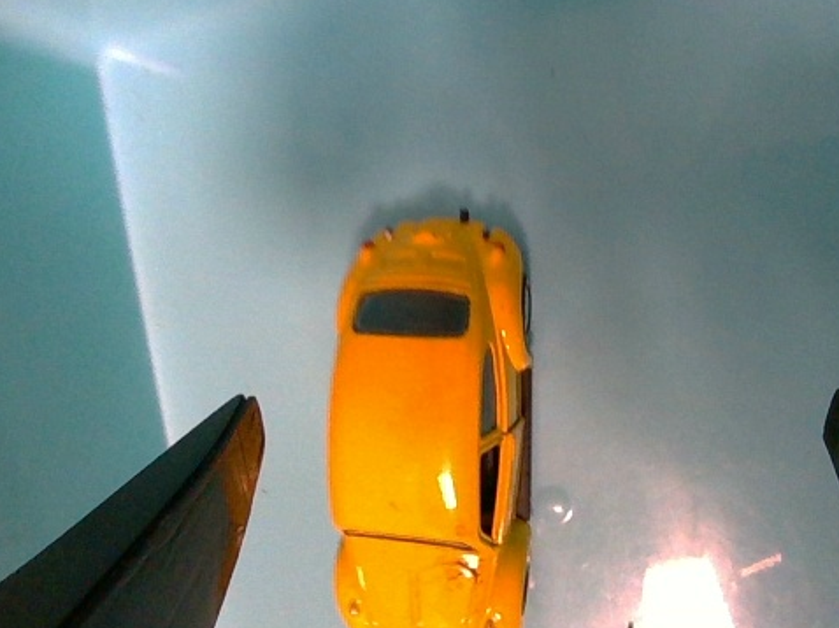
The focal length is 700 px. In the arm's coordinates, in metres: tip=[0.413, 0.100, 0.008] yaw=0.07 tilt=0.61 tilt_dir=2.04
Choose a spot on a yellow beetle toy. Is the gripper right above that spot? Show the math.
Yellow beetle toy: at (429, 455)
Where the gripper would land: (579, 350)
Error right in the picture ~ -0.026 m
Error up in the picture ~ -0.018 m
Picture right, in the arm's axes = (cos(yaw), sin(yaw)) = (cos(0.07), sin(0.07)) = (0.998, 0.070)
Picture up, in the arm's axes = (-sin(yaw), cos(yaw)) = (-0.070, 0.998)
Move = error right * picture right + error up * picture up = -0.026 * (0.998, 0.070) + (-0.018) * (-0.070, 0.998) = (-0.025, -0.020) m
Goal = tip + move = (0.413, 0.100) + (-0.025, -0.020) = (0.388, 0.080) m
Length of the move = sqrt((-0.025)**2 + (-0.020)**2) = 0.032 m
Lined up (within 0.02 m)? 0.032 >= 0.02, so no
